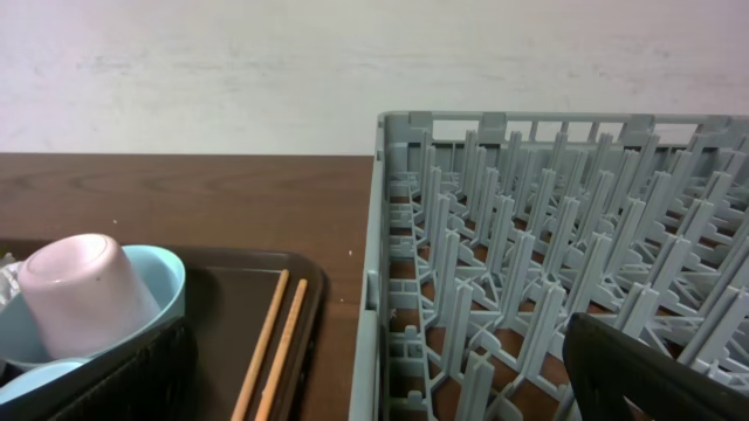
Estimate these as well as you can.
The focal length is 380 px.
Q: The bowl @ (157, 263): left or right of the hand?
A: I'm going with left.
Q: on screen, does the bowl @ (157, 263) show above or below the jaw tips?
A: The bowl @ (157, 263) appears above the jaw tips in the image.
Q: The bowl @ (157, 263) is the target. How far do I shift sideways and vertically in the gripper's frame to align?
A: Go 18.0 cm to the left and 10.2 cm down.
